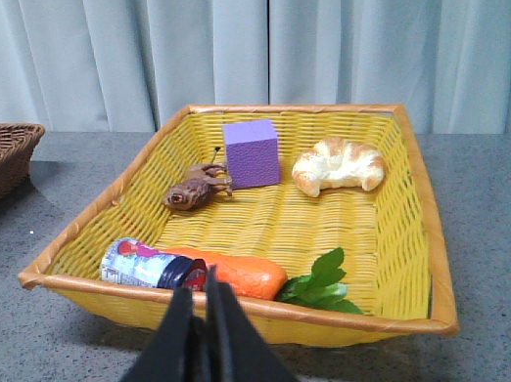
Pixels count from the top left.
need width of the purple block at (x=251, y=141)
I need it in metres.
Around 0.059 metres, I'd say.
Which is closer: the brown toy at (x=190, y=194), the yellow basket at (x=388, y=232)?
The yellow basket is closer.
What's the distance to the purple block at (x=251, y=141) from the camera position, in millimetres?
That's 539 millimetres.
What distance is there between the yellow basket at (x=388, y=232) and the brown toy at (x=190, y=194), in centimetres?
It's about 19.9 centimetres.
